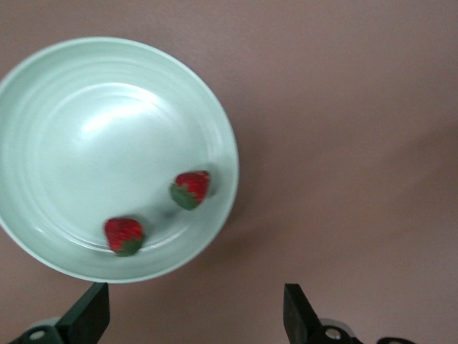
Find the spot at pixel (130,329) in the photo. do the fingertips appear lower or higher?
The fingertips are higher in the photo.
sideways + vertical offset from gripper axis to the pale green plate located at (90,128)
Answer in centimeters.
Go 9cm left and 10cm up.
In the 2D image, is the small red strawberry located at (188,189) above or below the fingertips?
The small red strawberry located at (188,189) appears above the fingertips in the 2D image.
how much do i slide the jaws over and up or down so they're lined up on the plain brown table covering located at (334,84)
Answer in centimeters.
Go 12cm right and 14cm up.
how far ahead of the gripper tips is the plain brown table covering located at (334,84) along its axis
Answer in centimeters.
That'd be 12cm.
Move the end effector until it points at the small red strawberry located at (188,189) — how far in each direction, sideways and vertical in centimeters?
Translate 1cm left and 5cm up.
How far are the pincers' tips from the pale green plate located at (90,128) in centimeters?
Estimated at 16cm.
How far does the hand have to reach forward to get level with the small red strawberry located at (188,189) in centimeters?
It's 8cm.
